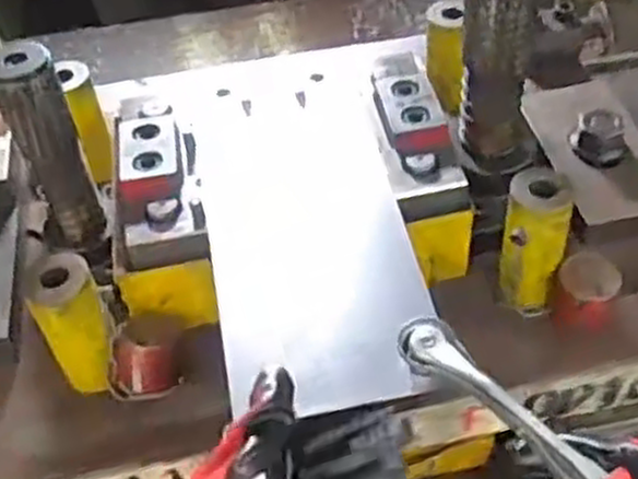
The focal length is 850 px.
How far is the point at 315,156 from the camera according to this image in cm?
57.9

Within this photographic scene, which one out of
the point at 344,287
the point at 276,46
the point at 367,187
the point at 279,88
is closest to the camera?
the point at 344,287

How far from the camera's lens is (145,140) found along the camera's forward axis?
0.580 meters

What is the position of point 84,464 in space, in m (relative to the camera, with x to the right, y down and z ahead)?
(-0.147, 0.141, 0.539)

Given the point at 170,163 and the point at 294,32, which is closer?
the point at 170,163

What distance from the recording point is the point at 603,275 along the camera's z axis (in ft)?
1.767

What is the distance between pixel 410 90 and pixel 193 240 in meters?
0.189

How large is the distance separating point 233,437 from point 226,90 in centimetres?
30.4

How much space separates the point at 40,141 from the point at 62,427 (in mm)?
181

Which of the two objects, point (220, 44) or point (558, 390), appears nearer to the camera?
point (558, 390)

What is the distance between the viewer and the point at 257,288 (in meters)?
0.504

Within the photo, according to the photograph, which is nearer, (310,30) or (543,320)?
(543,320)

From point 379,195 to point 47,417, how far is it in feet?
0.834

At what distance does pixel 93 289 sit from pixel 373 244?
0.171 meters

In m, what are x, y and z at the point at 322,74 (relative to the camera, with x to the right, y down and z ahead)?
(0.003, -0.123, 0.637)

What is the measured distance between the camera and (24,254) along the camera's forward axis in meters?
0.643

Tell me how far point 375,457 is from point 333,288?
107mm

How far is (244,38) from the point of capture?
1412mm

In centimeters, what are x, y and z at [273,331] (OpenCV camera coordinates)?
(-2.6, 5.2, 48.3)

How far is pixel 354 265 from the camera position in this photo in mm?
511

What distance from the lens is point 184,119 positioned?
607 mm

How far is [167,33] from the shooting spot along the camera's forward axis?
147.7 cm

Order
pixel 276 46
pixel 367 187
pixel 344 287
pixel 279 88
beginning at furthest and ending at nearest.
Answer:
pixel 276 46
pixel 279 88
pixel 367 187
pixel 344 287
